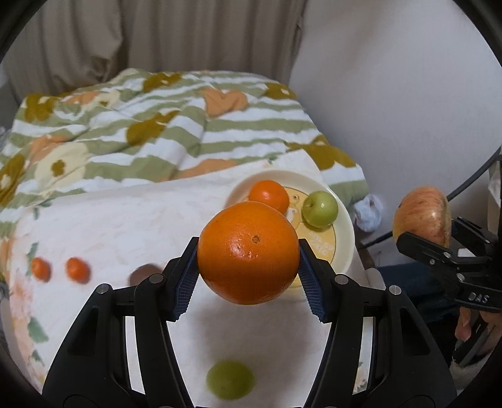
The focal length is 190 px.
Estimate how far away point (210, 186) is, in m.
0.309
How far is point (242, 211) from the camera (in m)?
0.097
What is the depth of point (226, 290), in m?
0.085
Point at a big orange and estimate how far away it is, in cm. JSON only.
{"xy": [248, 253], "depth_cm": 8.3}
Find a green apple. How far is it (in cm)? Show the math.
Pixel: (320, 209)
Endpoints: (319, 190), (319, 230)
Size in pixels = 230 - 190 = 40 px
True size ~ 5.9 cm
Depth = focal length * true size / size in pixels = 190 * 5.9 / 40 = 28.0 cm
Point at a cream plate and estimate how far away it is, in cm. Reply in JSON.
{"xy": [344, 238], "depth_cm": 26.5}
